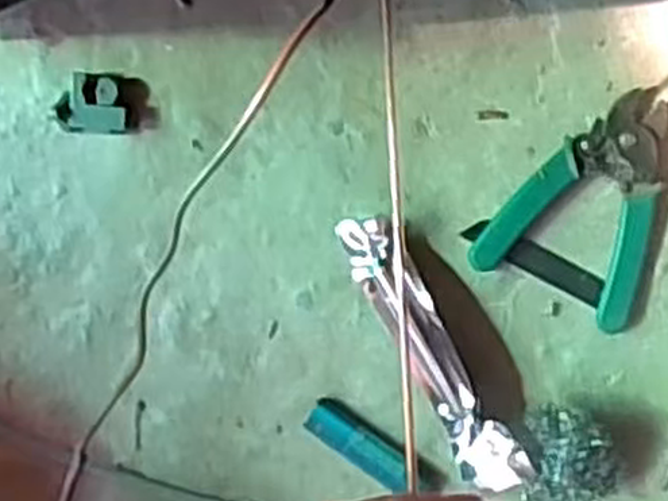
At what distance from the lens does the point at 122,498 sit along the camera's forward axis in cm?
66.2

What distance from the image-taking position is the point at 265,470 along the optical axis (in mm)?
643

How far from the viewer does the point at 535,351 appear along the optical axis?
593 millimetres

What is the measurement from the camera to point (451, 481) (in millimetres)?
611

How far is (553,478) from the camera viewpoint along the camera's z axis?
1.854 feet

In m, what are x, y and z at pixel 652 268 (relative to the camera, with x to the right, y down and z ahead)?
(0.179, 0.010, 0.567)

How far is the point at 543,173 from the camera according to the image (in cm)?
56.1

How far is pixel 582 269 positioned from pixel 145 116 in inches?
10.65

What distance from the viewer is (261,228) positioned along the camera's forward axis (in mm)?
615

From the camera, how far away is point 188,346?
64.4 cm

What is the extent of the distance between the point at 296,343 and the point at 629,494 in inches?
8.43

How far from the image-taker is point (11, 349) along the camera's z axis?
67.3 cm

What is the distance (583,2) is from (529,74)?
0.164 feet

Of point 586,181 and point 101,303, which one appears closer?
point 586,181

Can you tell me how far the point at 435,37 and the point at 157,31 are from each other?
0.165 metres

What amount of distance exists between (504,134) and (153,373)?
0.853ft

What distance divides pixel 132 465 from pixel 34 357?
92 mm

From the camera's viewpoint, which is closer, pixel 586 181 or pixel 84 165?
pixel 586 181

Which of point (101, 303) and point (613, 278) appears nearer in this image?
point (613, 278)

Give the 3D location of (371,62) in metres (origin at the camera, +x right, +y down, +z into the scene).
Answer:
(0.022, -0.109, 0.593)

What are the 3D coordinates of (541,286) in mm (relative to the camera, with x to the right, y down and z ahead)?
(119, 21, 583)
